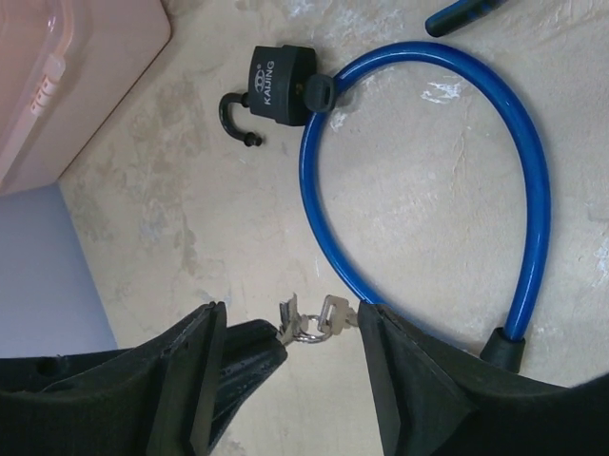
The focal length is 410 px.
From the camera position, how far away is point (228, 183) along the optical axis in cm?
40.8

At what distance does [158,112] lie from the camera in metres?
0.450

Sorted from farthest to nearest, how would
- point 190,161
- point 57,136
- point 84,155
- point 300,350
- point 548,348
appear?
point 84,155
point 57,136
point 190,161
point 300,350
point 548,348

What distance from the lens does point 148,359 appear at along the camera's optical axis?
96 mm

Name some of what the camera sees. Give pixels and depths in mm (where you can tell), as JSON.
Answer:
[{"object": "padlock", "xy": [277, 85], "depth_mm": 306}, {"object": "bench", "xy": [422, 218], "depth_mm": 292}, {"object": "cable", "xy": [536, 181]}, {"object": "shackle", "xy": [232, 113], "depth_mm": 381}, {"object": "box", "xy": [3, 85], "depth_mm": 349}, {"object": "key", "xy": [319, 92], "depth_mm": 297}]

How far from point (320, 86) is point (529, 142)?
14.1cm

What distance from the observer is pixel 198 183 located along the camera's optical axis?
1.433ft

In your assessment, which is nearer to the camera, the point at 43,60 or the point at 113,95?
the point at 43,60

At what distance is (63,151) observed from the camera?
1.747 feet

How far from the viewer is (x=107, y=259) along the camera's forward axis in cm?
62.0

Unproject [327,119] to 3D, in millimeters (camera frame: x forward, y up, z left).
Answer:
(320, 84, -18)

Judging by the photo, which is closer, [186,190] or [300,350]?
[300,350]

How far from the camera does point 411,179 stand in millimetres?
290

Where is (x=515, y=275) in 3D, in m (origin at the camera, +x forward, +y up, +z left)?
(0.262, -0.030, -0.134)

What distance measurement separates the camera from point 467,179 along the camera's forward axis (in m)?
0.266

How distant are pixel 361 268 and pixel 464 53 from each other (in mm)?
170

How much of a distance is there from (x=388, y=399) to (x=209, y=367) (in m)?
0.046

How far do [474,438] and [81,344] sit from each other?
0.734 metres
